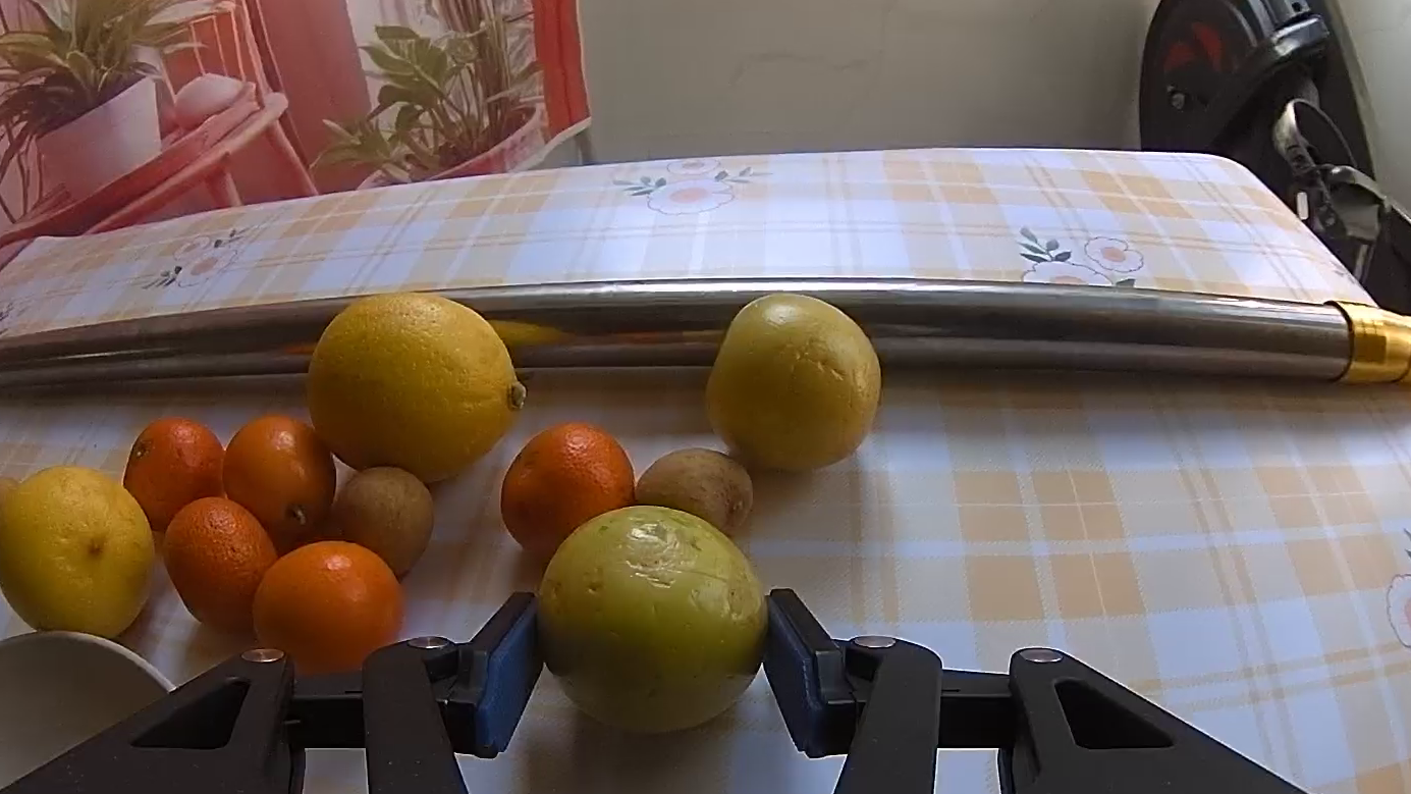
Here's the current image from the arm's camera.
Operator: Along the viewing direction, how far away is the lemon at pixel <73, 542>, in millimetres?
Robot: About 164 millimetres
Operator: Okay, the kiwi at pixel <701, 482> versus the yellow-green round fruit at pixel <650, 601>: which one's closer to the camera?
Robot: The yellow-green round fruit
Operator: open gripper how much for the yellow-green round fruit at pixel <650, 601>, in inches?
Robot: About 1.5 inches
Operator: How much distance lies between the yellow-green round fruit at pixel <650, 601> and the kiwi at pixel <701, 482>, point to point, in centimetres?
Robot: About 6.5 centimetres
